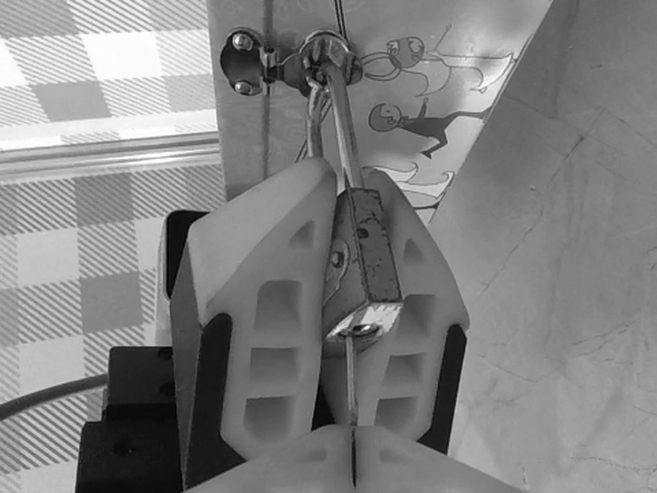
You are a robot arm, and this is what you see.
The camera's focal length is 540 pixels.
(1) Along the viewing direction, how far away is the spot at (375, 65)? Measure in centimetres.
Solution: About 15.0 centimetres
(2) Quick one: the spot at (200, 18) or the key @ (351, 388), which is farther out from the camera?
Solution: The spot at (200, 18)
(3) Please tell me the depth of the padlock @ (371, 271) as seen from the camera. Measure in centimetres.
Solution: About 9.9 centimetres
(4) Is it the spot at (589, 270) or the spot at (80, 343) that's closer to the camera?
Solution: The spot at (589, 270)
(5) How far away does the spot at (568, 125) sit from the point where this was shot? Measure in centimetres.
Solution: About 18.3 centimetres
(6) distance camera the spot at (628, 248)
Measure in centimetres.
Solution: About 16.3 centimetres
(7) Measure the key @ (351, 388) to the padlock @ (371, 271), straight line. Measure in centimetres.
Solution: About 2.9 centimetres
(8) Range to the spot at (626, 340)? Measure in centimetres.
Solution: About 16.9 centimetres
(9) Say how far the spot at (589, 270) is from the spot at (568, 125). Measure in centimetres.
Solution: About 5.1 centimetres
